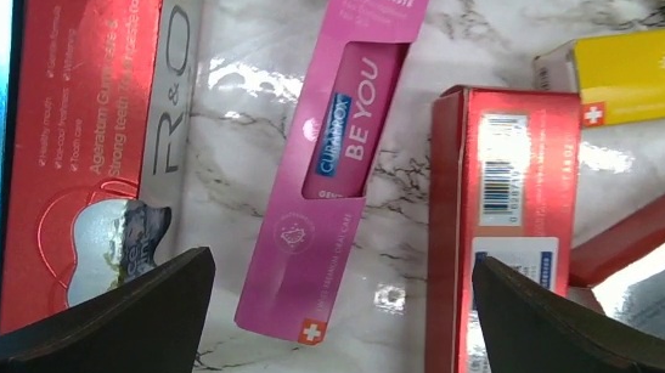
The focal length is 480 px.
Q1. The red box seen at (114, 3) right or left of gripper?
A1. Left.

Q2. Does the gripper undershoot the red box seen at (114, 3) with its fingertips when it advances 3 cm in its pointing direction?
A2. Yes.

